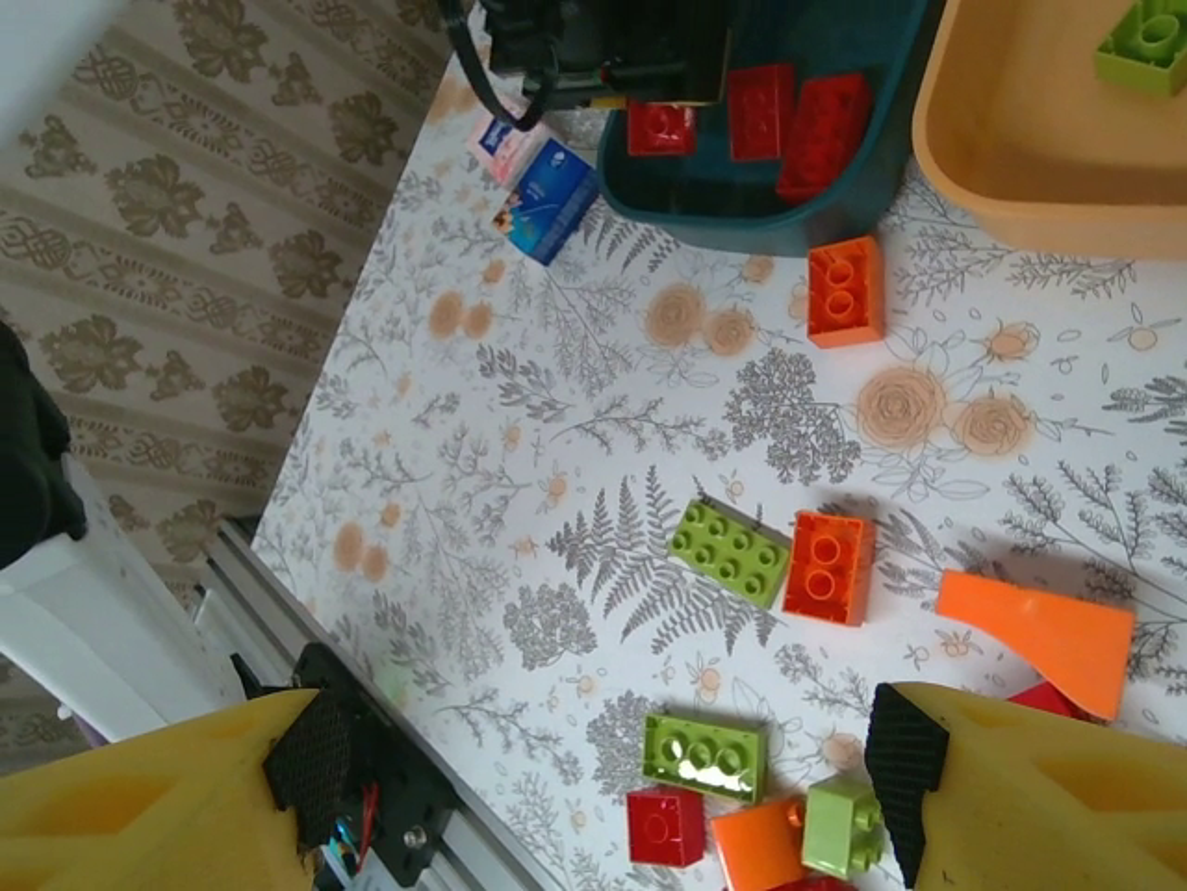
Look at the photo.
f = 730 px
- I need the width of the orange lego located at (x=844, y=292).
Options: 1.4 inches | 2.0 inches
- 1.4 inches
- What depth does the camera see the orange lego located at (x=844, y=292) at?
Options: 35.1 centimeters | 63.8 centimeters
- 35.1 centimeters
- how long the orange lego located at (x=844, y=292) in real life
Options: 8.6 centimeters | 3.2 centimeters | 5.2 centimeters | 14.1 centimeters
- 5.2 centimeters
